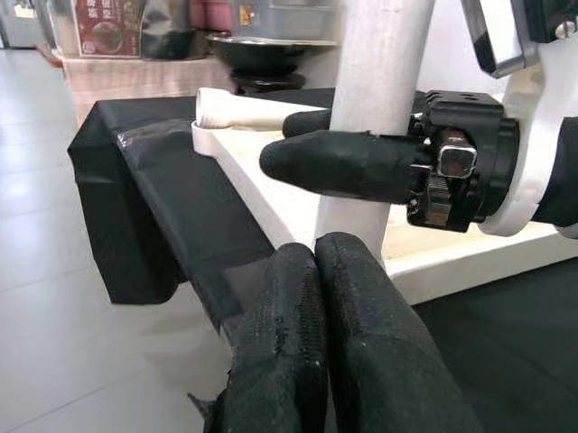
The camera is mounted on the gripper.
[INFO] distance from camera to point (x=489, y=250): 10 inches
[INFO] distance from camera to point (x=499, y=171): 6 inches
[INFO] distance from camera to point (x=494, y=164): 6 inches
[INFO] distance from camera to point (x=389, y=86): 6 inches
[INFO] distance from camera to point (x=517, y=305): 11 inches
[INFO] distance from camera to point (x=66, y=400): 32 inches
